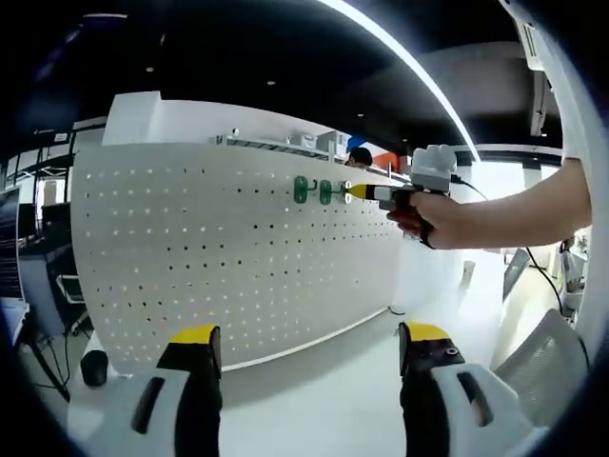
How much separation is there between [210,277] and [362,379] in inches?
12.05

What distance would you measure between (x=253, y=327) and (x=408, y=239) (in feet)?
6.485

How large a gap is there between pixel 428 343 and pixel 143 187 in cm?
31.1

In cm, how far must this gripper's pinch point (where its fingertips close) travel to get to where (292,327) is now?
26.3

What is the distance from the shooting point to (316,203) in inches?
13.55

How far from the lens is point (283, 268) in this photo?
1.065 feet

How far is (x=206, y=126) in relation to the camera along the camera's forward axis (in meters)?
2.228

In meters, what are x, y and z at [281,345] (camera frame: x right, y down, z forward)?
(-0.052, 0.216, 0.344)

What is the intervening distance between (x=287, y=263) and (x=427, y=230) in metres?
0.237

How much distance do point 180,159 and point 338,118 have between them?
11.394ft

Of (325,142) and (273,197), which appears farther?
(325,142)

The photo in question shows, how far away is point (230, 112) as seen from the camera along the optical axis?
2376 mm

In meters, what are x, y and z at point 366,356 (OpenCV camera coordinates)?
(0.120, 0.252, 0.343)

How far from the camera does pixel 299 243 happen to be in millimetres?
335

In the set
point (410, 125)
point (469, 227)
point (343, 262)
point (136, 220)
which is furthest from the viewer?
point (410, 125)

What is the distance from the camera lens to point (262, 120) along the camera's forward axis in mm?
2655

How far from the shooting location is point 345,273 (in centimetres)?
41.2

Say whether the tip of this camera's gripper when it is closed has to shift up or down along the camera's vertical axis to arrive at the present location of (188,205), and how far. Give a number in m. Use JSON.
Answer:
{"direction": "up", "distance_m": 0.087}

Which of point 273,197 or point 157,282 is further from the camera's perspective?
point 273,197

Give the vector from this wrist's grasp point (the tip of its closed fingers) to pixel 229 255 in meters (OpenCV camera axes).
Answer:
(-0.109, -0.018, 0.147)

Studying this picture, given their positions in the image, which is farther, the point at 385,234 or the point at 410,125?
the point at 410,125

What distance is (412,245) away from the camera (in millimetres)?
1642

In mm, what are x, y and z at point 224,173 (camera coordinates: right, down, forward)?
(-115, -81, 250)

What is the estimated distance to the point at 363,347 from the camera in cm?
37.2

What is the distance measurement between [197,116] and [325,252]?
9.352 ft

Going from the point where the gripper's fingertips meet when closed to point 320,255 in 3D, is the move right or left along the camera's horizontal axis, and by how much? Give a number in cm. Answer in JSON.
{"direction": "right", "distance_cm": 2.5}

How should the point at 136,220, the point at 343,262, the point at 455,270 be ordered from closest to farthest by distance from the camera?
the point at 136,220
the point at 343,262
the point at 455,270
